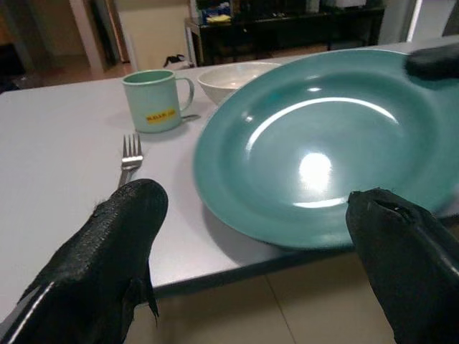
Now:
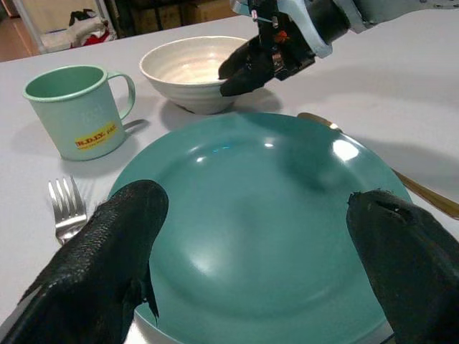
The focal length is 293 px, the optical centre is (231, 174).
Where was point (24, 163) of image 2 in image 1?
[110, 132]
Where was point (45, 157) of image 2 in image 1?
[124, 130]
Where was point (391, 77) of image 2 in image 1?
hidden
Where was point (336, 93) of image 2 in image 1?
hidden
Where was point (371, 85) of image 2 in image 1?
hidden
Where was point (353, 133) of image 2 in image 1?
hidden
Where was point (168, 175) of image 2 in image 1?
[202, 140]
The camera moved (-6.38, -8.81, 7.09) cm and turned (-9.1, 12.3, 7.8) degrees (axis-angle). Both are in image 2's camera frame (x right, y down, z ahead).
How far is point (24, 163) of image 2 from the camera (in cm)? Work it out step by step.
Match in image 1: (110, 132)
Lens distortion: small
Corrected for the turn = (110, 132) rotated by (9.1, -12.3, -7.8) degrees = (13, 99)
Shift in y = 99 - 163 = -64 px
Pixels from centre = 99 - 174 = -75 px
Depth = (focal length * move down - pixels from centre * move ahead) / shift = (293 * (-8.81) - (-75) * 7.09) / (-64) = (-2581.33 - (-531.75)) / (-64) = -2049.58 / (-64) = 32.0 cm
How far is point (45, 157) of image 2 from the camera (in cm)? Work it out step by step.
Match in image 1: (124, 130)
Lens distortion: small
Corrected for the turn = (124, 130) rotated by (9.1, -12.3, -7.8) degrees = (30, 95)
Shift in y = 95 - 157 = -62 px
Pixels from centre = 95 - 174 = -79 px
Depth = (focal length * move down - pixels from centre * move ahead) / shift = (293 * (-8.81) - (-79) * 7.09) / (-62) = (-2581.33 - (-560.11)) / (-62) = -2021.22 / (-62) = 32.6 cm
